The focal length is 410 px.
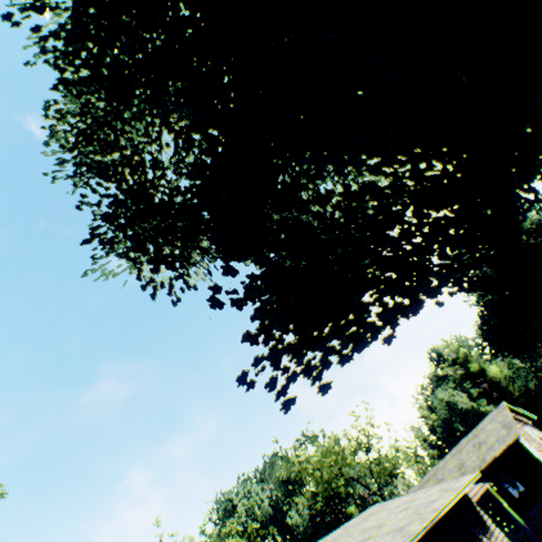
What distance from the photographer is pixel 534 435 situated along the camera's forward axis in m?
34.7

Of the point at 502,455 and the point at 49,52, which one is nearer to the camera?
the point at 49,52

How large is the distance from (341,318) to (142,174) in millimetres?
7456

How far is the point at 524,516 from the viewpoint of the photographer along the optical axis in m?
28.8

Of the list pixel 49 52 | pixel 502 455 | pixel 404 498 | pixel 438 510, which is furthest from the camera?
pixel 502 455

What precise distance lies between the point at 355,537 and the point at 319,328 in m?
12.1

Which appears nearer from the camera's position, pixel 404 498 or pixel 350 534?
pixel 350 534

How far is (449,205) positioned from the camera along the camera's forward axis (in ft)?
32.8

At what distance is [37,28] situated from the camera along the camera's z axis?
10.9 meters

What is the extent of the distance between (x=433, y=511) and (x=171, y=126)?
18965 millimetres

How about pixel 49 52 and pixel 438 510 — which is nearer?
pixel 49 52

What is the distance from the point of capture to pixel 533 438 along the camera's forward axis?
33545mm

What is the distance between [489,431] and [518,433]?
160 inches

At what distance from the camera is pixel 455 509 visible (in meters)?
21.2

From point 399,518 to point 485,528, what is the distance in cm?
609

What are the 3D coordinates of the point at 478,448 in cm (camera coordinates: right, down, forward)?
(1535, 1319, 3231)

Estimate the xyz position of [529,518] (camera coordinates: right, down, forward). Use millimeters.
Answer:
(16904, 16194, 28836)

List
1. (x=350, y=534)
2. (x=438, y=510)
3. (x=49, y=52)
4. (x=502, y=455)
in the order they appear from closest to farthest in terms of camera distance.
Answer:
1. (x=49, y=52)
2. (x=438, y=510)
3. (x=350, y=534)
4. (x=502, y=455)

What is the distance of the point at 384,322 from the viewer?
11.3 metres

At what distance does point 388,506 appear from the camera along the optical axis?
23.7 meters

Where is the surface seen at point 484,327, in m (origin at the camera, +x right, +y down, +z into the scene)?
(40.66, 10.63, 82.11)

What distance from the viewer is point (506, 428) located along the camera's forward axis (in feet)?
101

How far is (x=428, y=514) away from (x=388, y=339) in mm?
12571
